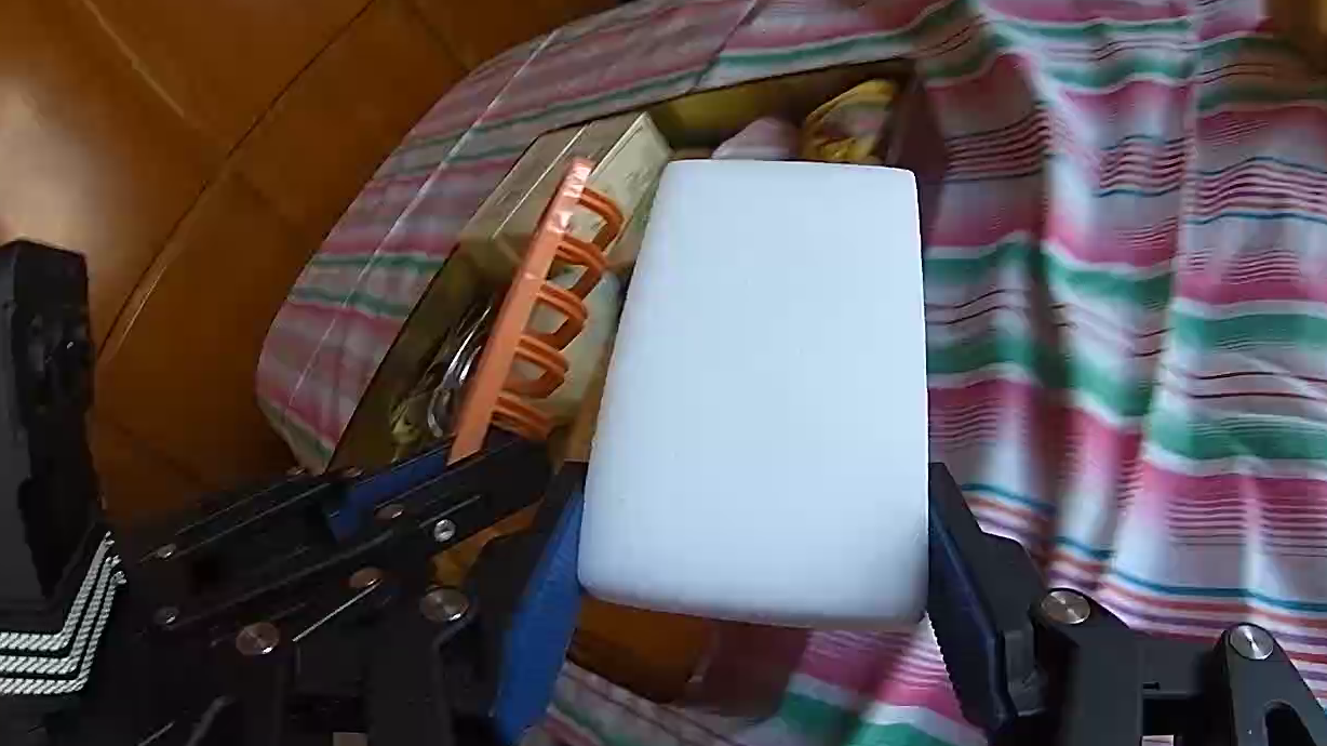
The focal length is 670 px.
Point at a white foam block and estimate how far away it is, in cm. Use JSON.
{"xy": [756, 479], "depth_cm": 10.4}
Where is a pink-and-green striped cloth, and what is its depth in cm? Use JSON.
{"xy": [1237, 377], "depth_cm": 18.1}
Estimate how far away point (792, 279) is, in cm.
12.7
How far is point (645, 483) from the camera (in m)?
0.105
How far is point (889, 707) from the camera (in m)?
0.166
